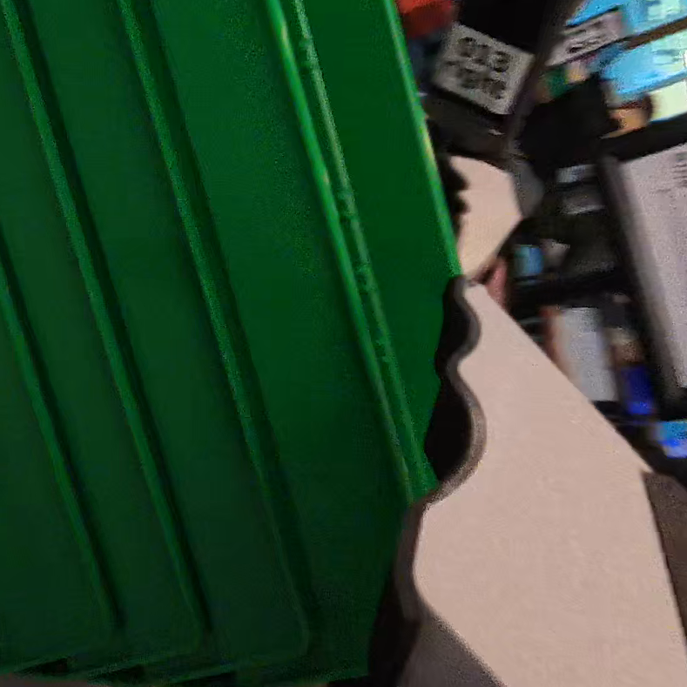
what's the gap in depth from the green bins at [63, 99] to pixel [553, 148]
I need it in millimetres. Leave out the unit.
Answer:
2530
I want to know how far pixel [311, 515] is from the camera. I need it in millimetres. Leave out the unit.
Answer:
143
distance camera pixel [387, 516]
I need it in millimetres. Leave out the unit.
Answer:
139
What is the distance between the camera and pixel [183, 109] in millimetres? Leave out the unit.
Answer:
133
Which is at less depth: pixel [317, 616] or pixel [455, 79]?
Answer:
pixel [317, 616]
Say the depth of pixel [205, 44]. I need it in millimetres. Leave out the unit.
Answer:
130
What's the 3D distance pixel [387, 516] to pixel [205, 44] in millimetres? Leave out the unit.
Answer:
96
